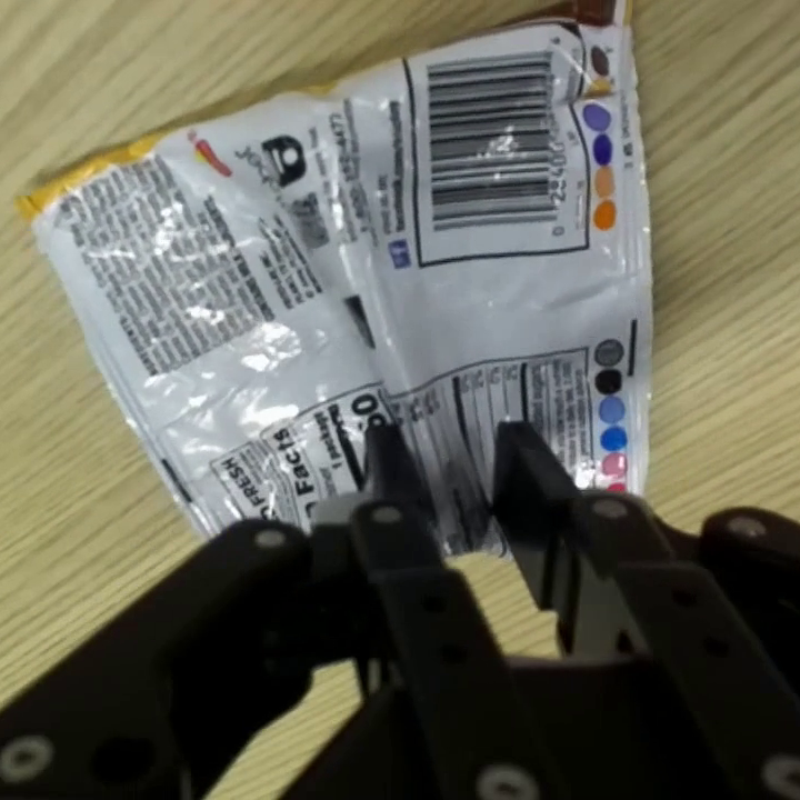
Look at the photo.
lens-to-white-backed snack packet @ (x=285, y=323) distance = 17 centimeters
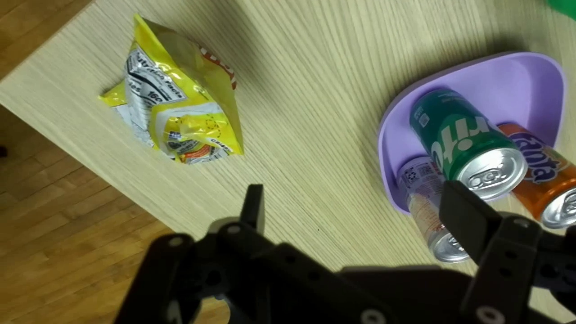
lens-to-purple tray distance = 32 centimeters
